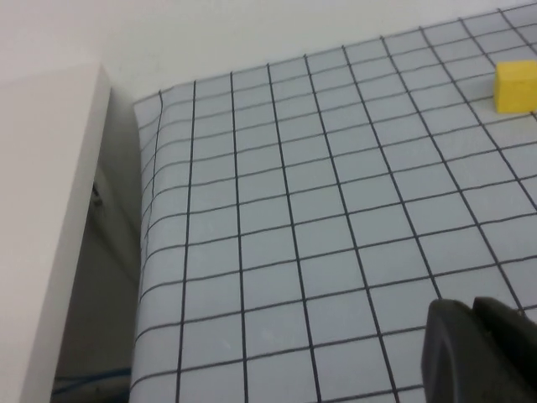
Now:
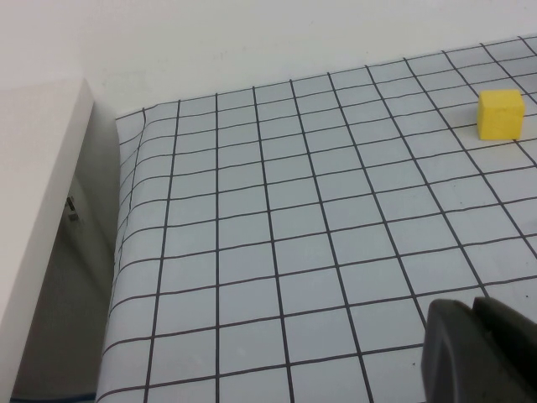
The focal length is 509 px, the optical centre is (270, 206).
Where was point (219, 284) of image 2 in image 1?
[242, 269]
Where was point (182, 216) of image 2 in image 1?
[204, 201]
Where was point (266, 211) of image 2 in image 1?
[285, 194]
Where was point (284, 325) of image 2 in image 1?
[306, 308]
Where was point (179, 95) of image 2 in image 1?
[194, 76]
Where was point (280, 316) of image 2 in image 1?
[302, 300]
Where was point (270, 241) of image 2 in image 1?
[290, 225]
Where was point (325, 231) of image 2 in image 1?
[344, 213]
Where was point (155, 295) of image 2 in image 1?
[182, 282]
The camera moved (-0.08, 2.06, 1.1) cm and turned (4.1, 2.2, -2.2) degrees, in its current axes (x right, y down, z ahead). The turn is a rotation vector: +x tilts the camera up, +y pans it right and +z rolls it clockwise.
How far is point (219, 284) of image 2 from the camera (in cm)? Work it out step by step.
In image 1: (242, 269)
Lens distortion: small
With the camera's turn undone = (242, 269) rotated by (-4.1, -2.2, 2.2) degrees = (219, 305)
Shift in y = 305 - 284 = 21 px
Pixels from centre = 305 - 206 = 99 px
Depth = (focal length * move down - pixels from centre * move ahead) / shift = (509 * 2.06 - 99 * 1.1) / 21 = (1048.54 - 108.9) / 21 = 939.64 / 21 = 44.7 cm
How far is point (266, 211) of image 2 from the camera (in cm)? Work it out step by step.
In image 1: (285, 194)
Lens distortion: small
With the camera's turn undone = (285, 194) rotated by (-4.1, -2.2, 2.2) degrees = (265, 231)
Shift in y = 231 - 211 = 20 px
Pixels from centre = 231 - 206 = 25 px
Depth = (focal length * move down - pixels from centre * move ahead) / shift = (509 * 2.06 - 25 * 1.1) / 20 = (1048.54 - 27.5) / 20 = 1021.04 / 20 = 51.1 cm
